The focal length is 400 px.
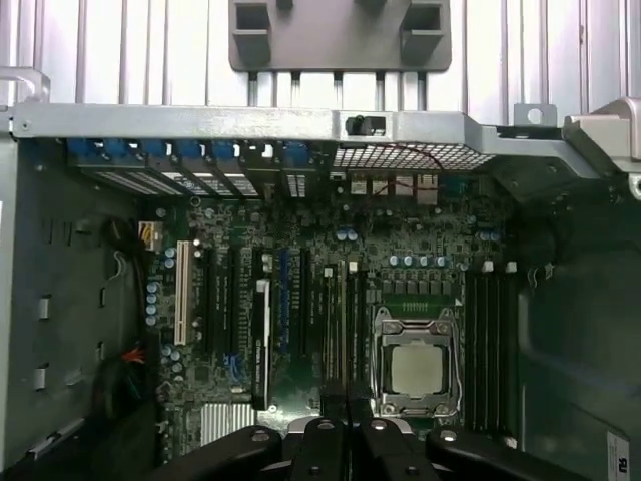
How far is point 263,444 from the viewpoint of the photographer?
0.315 feet

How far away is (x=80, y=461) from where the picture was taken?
0.220 metres

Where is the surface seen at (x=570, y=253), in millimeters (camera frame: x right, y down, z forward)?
(180, 5, 281)

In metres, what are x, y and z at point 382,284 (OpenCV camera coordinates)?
(0.055, 0.032, 0.343)

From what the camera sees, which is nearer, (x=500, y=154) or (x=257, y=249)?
(x=500, y=154)

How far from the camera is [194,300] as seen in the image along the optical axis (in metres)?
0.340

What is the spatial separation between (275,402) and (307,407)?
2.8 centimetres

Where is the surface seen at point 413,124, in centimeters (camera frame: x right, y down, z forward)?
(4.7, -6.1, 19.8)

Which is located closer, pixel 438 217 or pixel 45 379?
pixel 45 379

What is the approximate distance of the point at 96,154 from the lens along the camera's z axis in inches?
9.04

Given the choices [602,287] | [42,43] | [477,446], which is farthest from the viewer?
[42,43]

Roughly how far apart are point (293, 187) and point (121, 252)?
0.435ft

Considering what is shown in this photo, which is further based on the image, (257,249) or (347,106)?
(347,106)

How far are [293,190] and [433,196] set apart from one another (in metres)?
0.112

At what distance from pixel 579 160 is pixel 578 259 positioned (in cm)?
8.6

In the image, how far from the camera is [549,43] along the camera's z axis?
379mm

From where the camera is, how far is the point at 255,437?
0.099 meters

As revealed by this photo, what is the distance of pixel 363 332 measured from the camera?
34.2 cm

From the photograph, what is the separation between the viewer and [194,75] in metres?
0.367

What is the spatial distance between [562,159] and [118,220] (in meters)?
0.290

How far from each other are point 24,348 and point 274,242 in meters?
0.190

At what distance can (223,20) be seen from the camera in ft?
1.216

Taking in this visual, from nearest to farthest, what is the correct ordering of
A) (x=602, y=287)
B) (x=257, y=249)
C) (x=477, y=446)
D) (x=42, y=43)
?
1. (x=477, y=446)
2. (x=602, y=287)
3. (x=257, y=249)
4. (x=42, y=43)
